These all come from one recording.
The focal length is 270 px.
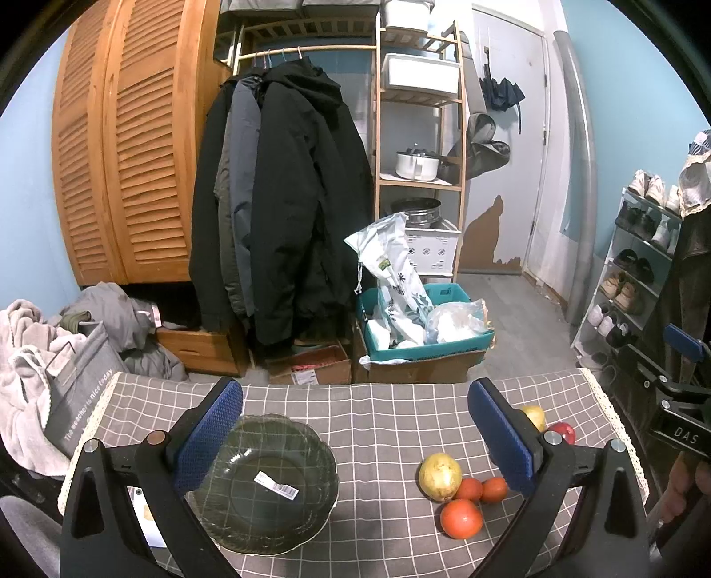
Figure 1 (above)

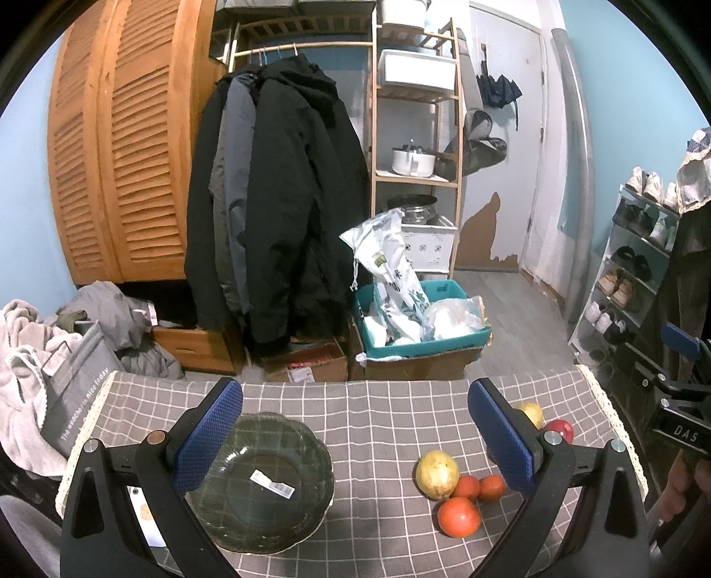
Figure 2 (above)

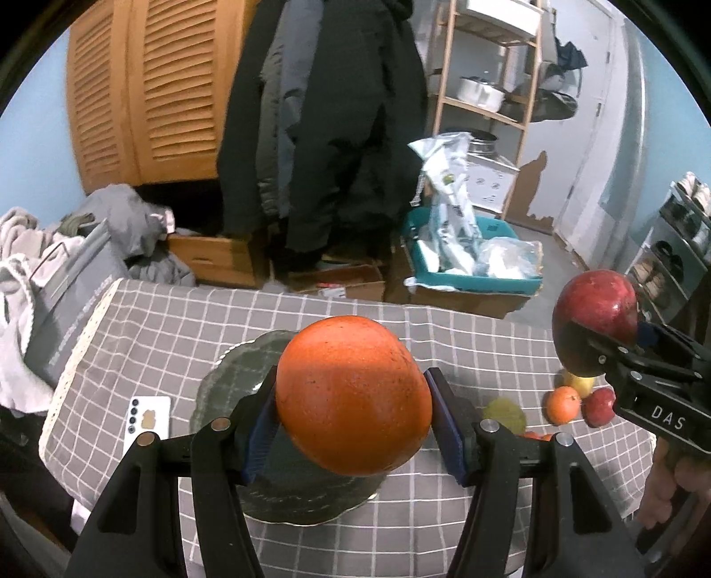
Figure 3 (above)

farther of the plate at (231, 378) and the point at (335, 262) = point at (335, 262)
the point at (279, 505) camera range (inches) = 8
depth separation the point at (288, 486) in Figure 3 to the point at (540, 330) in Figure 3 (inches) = 7
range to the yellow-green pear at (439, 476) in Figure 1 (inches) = 12
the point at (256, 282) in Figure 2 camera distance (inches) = 24
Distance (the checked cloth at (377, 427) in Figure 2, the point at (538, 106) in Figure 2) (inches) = 82
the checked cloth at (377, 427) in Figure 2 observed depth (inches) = 16
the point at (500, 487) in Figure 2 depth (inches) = 11
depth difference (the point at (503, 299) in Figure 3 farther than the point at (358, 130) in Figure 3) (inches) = 6
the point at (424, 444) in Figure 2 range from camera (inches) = 16
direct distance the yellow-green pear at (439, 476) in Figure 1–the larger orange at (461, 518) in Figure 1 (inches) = 3
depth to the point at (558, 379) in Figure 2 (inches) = 19
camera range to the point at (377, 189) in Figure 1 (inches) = 31
